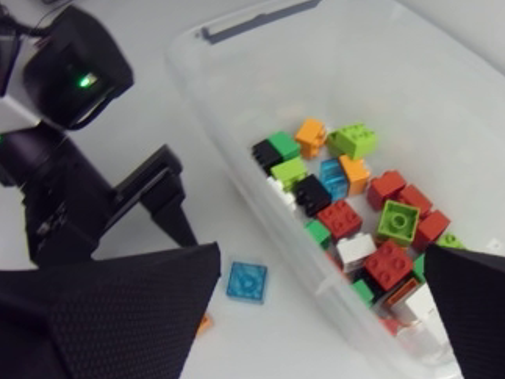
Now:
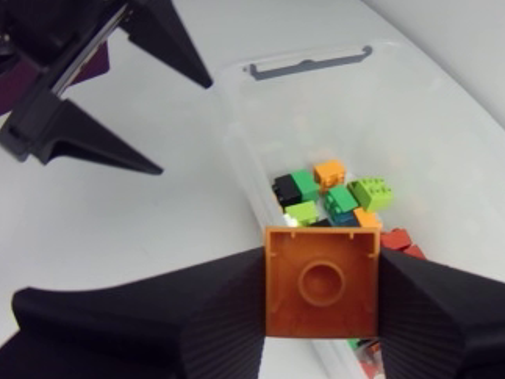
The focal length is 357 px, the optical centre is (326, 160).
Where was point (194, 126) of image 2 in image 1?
[162, 115]
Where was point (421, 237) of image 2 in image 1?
[414, 175]
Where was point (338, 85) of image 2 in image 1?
[297, 36]
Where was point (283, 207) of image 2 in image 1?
[267, 171]
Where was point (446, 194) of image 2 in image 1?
[431, 126]
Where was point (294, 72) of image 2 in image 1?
[249, 29]
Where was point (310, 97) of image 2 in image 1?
[271, 55]
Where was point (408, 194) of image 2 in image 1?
[393, 136]
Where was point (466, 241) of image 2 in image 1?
[463, 171]
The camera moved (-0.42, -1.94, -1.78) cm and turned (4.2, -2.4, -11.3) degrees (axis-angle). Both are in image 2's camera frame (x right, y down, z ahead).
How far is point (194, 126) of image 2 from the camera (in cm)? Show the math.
Match in image 1: (162, 115)
Lens distortion: too large to triangulate
Estimated depth ~ 45.8 cm
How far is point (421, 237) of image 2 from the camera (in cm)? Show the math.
Match in image 1: (414, 175)
Lens distortion: small
Corrected for the turn = (414, 175) rotated by (-4.2, 2.4, 11.3) degrees = (423, 220)
Disparity in y = 220 - 237 = -17 px
Pixels from centre = 220 - 160 = 60 px
Depth = (focal length * move down - pixels from centre * move ahead) / disparity = (357 * (-1.94) - 60 * (-1.78)) / (-17) = (-692.58 - (-106.8)) / (-17) = -585.78 / (-17) = 34.5 cm
